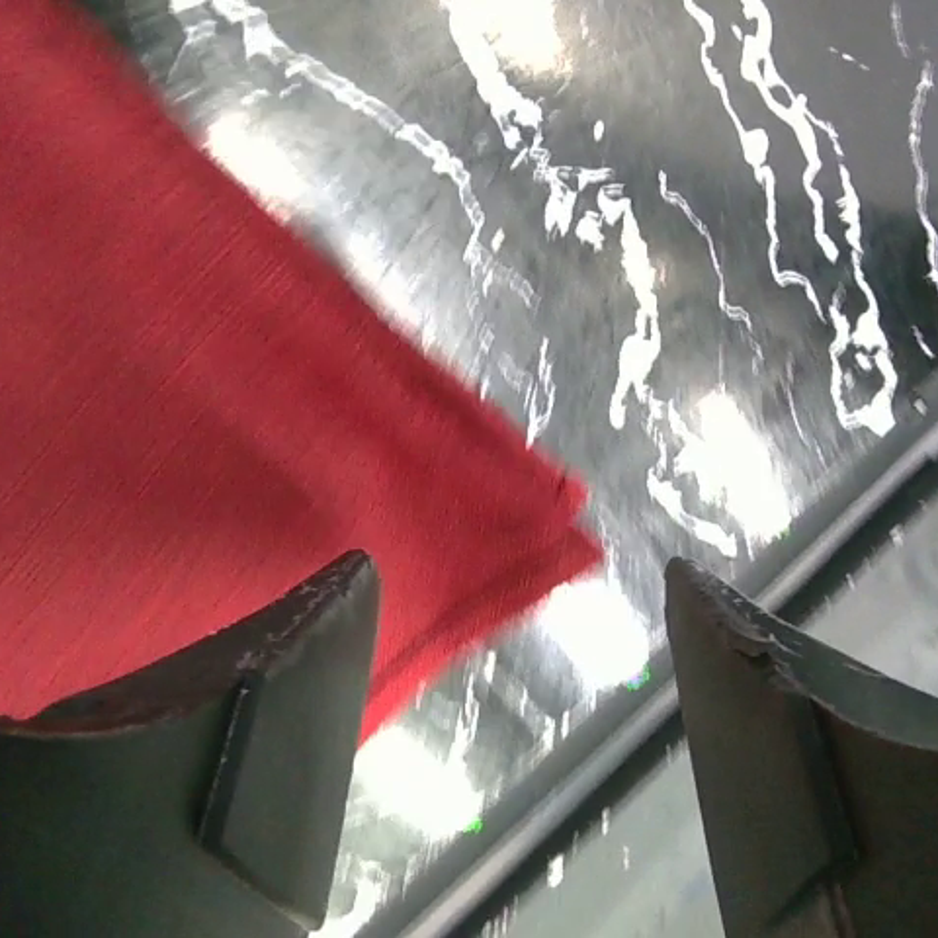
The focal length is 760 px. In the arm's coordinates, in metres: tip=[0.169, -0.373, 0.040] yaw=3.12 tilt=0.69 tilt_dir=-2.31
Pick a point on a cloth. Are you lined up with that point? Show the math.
Cloth: at (167, 415)
Going straight down, the gripper lands at: (463, 517)
Gap right in the image: about -0.058 m
Gap up in the image: about 0.032 m
Image right, in the arm's axes = (cos(yaw), sin(yaw)) = (cos(3.12), sin(3.12)) = (-1.000, 0.022)
Image up, in the arm's axes = (-sin(yaw), cos(yaw)) = (-0.022, -1.000)
Move = gap right * image right + gap up * image up = -0.058 * (-1.000, 0.022) + 0.032 * (-0.022, -1.000) = (0.057, -0.033) m
Target = tip + move = (0.169, -0.373) + (0.057, -0.033) = (0.226, -0.406) m
Distance to move = sqrt(0.057^2 + (-0.033)^2) = 0.066 m
Lined up (within 0.02 m)? 0.066 >= 0.02, so no
